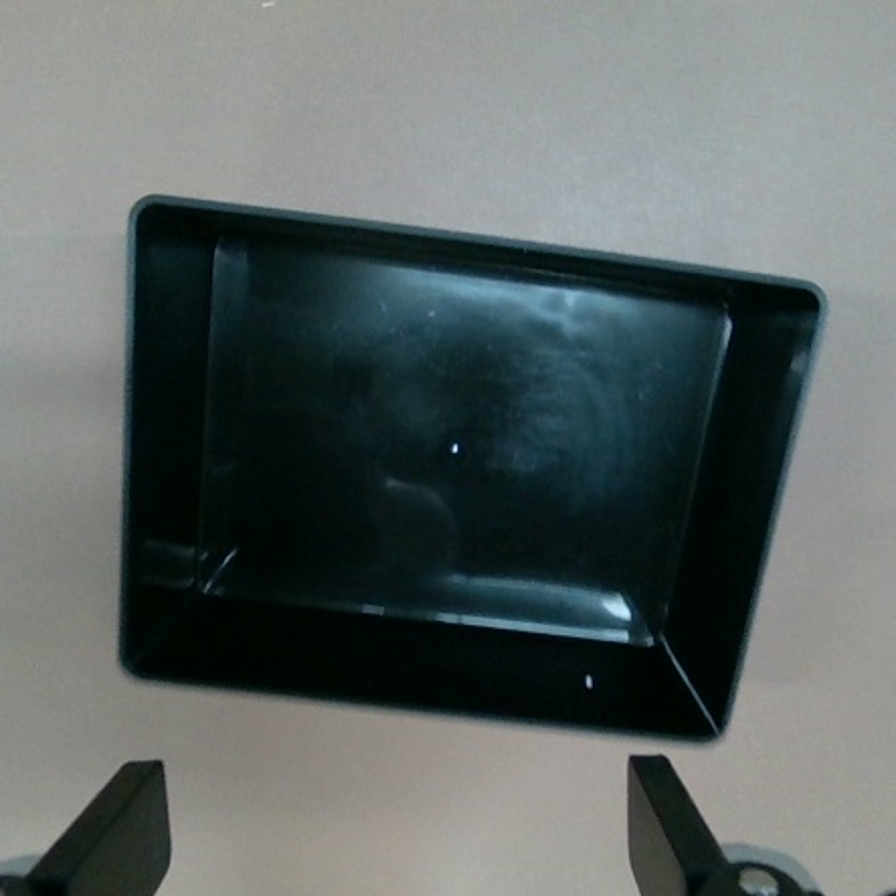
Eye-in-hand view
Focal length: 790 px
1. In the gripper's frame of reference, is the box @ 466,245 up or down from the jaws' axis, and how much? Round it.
0.15 metres up
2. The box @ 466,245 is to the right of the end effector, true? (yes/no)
Yes
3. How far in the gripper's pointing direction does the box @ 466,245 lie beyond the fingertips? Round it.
0.22 metres
